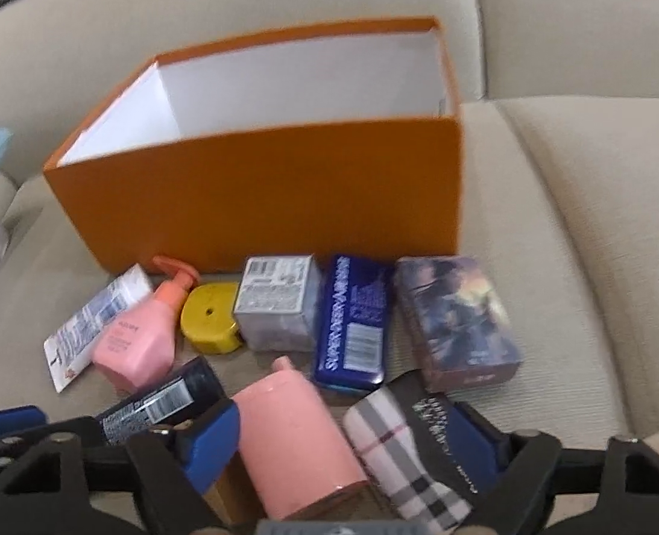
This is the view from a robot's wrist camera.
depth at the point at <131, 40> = 516 mm
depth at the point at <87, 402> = 297 mm
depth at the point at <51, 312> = 369 mm
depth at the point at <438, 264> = 279 mm
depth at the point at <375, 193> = 268 mm
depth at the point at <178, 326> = 322 mm
